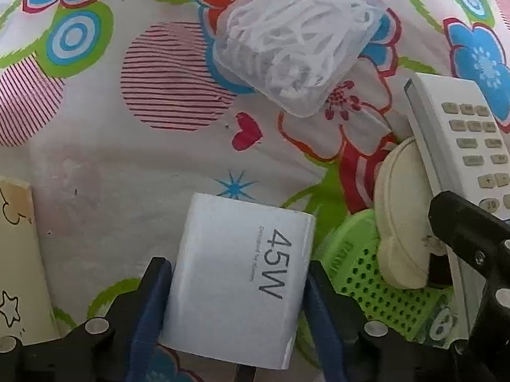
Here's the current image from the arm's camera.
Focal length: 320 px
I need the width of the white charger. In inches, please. Approx. 1.7 inches.
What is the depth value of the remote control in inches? Approx. 4.2 inches.
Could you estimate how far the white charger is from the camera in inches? Approx. 4.0 inches.
